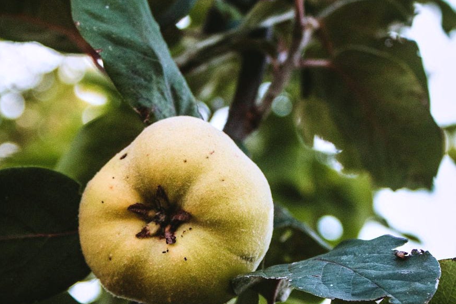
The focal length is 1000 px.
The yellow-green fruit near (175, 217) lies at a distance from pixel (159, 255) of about 2cm.
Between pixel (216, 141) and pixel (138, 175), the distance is 3cm.
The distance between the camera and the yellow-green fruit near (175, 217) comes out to 40cm.
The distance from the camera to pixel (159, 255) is 39cm.
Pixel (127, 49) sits 44cm from the camera.
